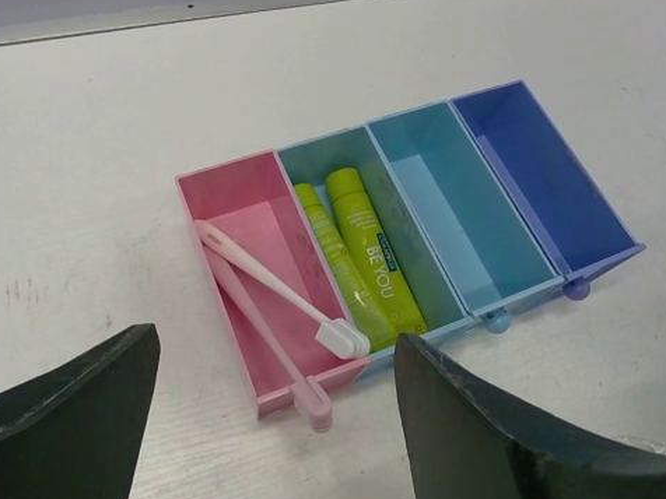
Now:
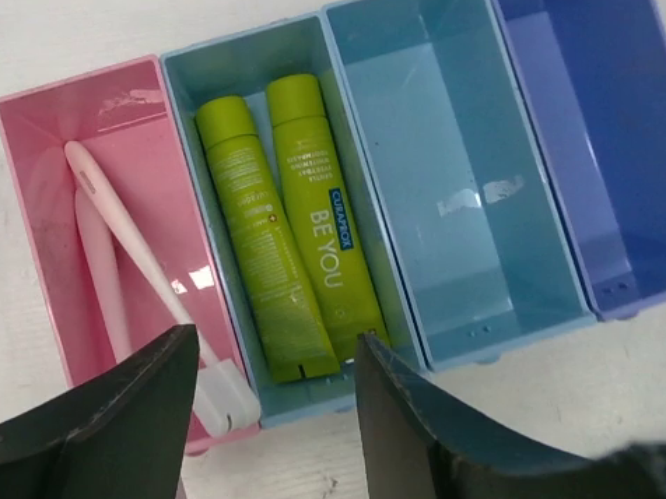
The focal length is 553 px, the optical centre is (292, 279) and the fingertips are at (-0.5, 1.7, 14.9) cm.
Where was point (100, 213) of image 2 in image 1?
[227, 259]
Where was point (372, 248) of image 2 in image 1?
[411, 268]
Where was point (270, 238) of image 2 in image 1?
[343, 264]
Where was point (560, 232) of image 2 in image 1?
[530, 236]
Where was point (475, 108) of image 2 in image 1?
[457, 187]
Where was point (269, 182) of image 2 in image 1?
[336, 231]
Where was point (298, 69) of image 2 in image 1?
[344, 165]
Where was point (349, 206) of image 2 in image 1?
[389, 244]
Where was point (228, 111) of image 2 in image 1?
[305, 190]
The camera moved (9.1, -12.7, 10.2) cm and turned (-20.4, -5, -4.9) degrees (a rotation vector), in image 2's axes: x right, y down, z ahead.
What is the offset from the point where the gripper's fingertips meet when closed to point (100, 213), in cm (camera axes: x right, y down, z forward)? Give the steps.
Match in image 1: (227, 259)
Lens distortion: small
Corrected for the turn = (227, 259) rotated by (20.4, 5, 4.9) degrees = (284, 47)
Shift in x = 284 - 100 = 184 px
Pixels from centre = 284 - 292 = -8 px
Depth = (focal length * move right - pixels from centre * move ahead) / shift = (553 * 9.1 - (-8) * 10.2) / 184 = (5032.3 - (-81.6)) / 184 = 5113.9 / 184 = 27.8 cm
Right of the camera = (x - centre x) * depth / focal length = (100 - 292) * 27.8 / 553 = -9.7 cm
Down from the camera = (y - centre y) * depth / focal length = (213 - 279) * 27.8 / 553 = -3.3 cm
Offset = (right, down, depth) - fingertips = (-9.7, -3.3, 27.8) - (-0.5, 1.7, 14.9) = (-9.2, -5.0, 12.9) cm
Is that point where the fingertips would close? no
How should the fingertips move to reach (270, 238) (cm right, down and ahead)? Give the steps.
Match in image 1: (343, 264)
Lens distortion: small
Corrected for the turn = (343, 264) rotated by (20.4, 5, 4.9) degrees = (409, 62)
Shift in y = 62 - 238 = -176 px
Pixels from centre = 62 - 279 = -217 px
Depth = (focal length * move down - pixels from centre * move ahead) / shift = (553 * (-12.7) - (-217) * 10.2) / (-176) = (-7023.1 - (-2213.4)) / (-176) = -4809.7 / (-176) = 27.3 cm
Right of the camera = (x - centre x) * depth / focal length = (270 - 292) * 27.3 / 553 = -1.1 cm
Down from the camera = (y - centre y) * depth / focal length = (238 - 279) * 27.3 / 553 = -2.0 cm
Offset = (right, down, depth) - fingertips = (-1.1, -2.0, 27.3) - (-0.5, 1.7, 14.9) = (-0.6, -3.7, 12.4) cm
Is that point where the fingertips would close? no
